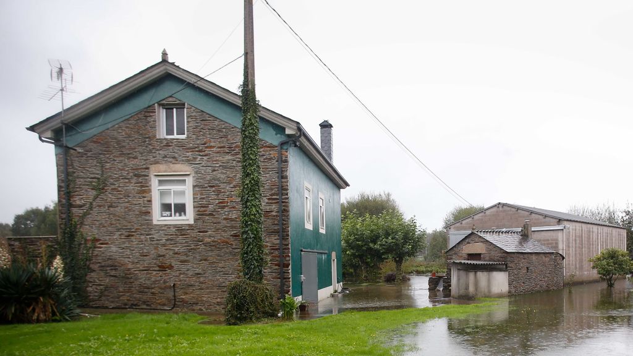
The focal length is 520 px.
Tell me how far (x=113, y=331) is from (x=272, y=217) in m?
5.53

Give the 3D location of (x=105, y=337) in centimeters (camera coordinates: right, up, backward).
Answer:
(-390, -294, -962)

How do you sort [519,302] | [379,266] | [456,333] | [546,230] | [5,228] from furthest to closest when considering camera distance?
[379,266] → [546,230] → [5,228] → [519,302] → [456,333]

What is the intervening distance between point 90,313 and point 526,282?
17.0 m

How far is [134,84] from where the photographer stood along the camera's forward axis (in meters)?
15.1

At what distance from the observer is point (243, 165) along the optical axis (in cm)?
1294

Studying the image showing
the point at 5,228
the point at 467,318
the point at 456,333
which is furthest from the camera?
the point at 5,228

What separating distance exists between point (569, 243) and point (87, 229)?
23.8m

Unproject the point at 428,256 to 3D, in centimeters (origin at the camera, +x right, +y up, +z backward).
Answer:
(1226, -866, -5725)

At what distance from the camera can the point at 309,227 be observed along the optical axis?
58.6ft

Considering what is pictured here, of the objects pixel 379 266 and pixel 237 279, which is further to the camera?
pixel 379 266

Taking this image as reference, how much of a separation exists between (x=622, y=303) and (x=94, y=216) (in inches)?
673

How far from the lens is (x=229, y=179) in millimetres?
14922

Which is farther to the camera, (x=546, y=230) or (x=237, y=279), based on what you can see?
(x=546, y=230)

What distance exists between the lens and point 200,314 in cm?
1417

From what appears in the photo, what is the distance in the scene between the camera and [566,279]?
27.1 metres

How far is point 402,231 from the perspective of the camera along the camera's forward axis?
33344mm

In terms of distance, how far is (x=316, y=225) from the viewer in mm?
19484

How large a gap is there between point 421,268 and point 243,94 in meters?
32.1

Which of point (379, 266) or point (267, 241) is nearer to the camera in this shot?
point (267, 241)

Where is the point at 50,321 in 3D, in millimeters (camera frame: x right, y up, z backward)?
(-6120, -3313, -12008)

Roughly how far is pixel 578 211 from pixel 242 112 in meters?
57.1

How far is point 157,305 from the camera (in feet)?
48.4
